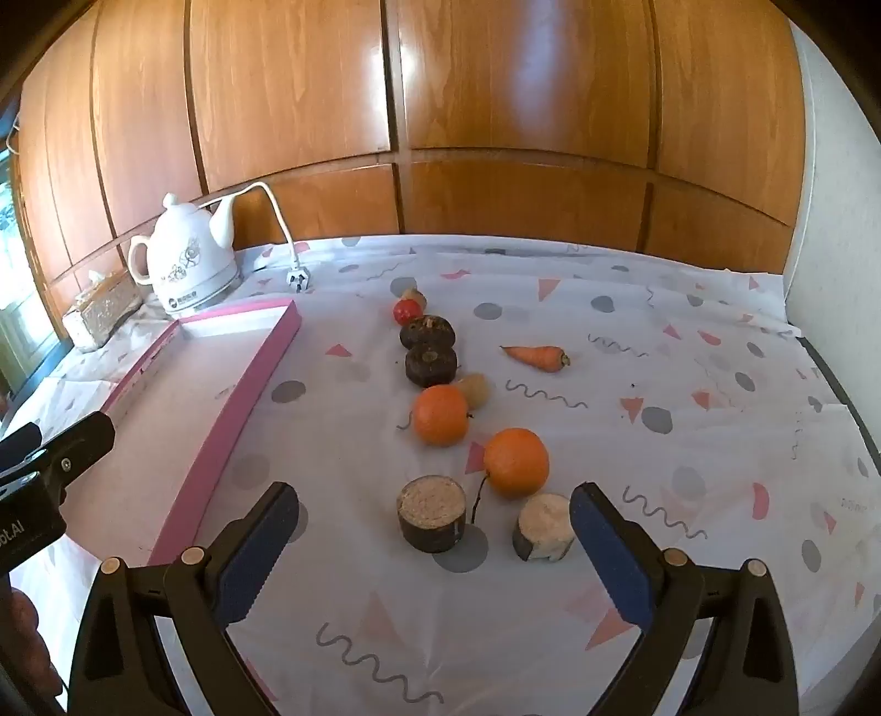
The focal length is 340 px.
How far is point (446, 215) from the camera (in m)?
0.465
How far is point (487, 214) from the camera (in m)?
0.455
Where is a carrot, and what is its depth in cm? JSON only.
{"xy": [549, 359], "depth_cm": 26.9}
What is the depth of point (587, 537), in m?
0.089
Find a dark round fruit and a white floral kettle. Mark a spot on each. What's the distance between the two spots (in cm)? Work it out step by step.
Dark round fruit: at (429, 364), depth ≈ 25.7 cm
White floral kettle: at (191, 259), depth ≈ 37.2 cm
Offset across the image ≈ 38.1 cm
Depth offset = 37.2 - 25.7 = 11.5 cm
Straight-line distance = √(offset across the image² + depth offset²) = √(38.1² + 11.5²) = 39.8 cm
